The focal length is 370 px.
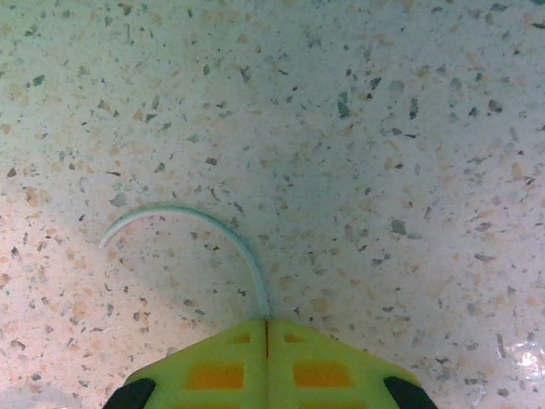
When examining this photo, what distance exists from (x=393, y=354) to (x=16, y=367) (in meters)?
0.105

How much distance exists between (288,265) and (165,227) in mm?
33

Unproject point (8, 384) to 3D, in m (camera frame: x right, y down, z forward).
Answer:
(-0.077, 0.053, 0.105)

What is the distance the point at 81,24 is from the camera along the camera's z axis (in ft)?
0.307

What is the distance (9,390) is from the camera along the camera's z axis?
105mm

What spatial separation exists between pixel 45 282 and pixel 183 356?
5.5cm

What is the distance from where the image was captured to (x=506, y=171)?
85 millimetres

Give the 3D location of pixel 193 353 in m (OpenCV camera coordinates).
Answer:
(-0.016, 0.030, 0.073)

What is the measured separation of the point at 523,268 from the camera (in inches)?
3.42

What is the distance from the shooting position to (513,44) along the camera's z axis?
3.27 inches

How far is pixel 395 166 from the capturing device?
8.8 centimetres

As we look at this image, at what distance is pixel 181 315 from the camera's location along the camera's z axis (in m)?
0.097

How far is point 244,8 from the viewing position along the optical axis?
3.50 inches

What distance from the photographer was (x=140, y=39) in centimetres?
9.2

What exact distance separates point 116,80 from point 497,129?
0.093 meters

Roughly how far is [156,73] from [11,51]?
0.137 ft

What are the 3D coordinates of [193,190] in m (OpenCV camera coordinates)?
(-0.020, -0.003, 0.094)

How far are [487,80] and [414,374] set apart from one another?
7.2 centimetres
